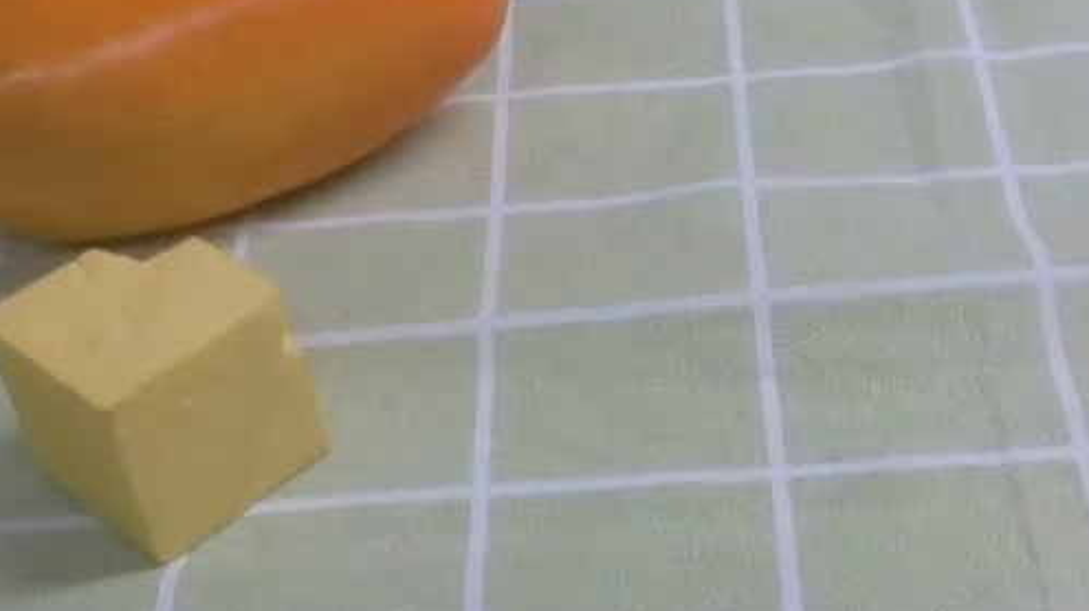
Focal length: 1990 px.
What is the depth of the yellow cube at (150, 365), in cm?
32.1
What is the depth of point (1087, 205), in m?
0.364
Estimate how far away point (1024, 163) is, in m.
0.376
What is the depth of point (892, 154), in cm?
38.2
